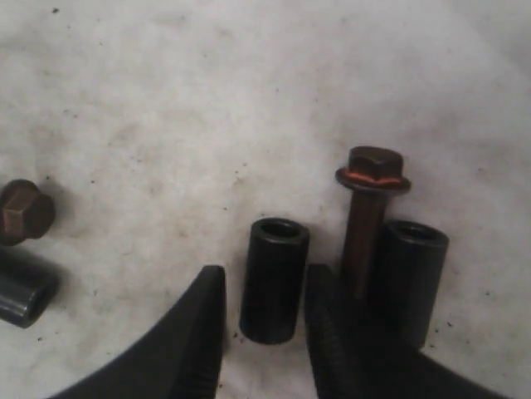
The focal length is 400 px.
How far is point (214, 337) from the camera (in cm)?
9.6
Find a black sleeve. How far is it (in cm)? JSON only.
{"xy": [274, 250], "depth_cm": 11.3}
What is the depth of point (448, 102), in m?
0.12
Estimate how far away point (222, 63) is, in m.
0.12
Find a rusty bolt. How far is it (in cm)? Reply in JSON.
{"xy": [367, 218], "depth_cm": 11.4}
